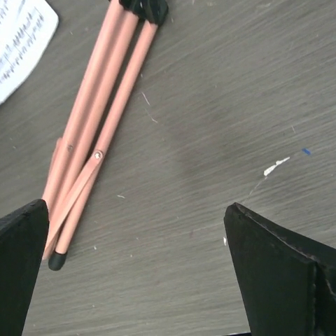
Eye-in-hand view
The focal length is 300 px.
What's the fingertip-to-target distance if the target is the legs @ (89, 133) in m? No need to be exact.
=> 0.19 m
